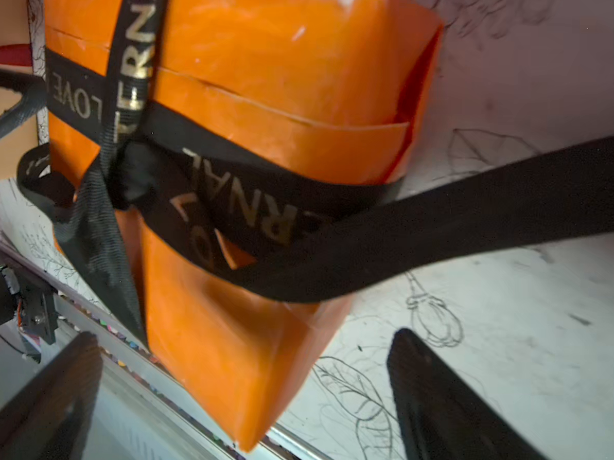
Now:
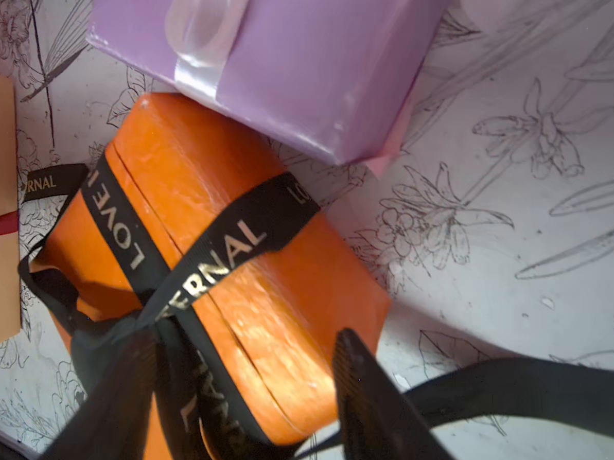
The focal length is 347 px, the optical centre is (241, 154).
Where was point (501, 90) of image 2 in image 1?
out of view
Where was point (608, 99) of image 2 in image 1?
out of view
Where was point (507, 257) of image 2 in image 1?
out of view
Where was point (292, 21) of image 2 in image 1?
out of view
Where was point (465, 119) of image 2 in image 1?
out of view
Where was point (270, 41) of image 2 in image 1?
out of view
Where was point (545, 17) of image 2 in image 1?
out of view
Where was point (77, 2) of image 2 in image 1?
out of view
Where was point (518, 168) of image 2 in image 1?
out of view
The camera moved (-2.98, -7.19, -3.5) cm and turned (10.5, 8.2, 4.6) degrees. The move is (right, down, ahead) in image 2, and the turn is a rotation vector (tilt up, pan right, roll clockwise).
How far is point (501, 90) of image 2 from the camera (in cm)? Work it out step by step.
Match in image 1: out of view, so can't triangulate
Estimated depth ≈ 15.2 cm
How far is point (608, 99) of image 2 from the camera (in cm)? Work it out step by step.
Match in image 1: out of view, so can't triangulate
Estimated depth ≈ 13.6 cm
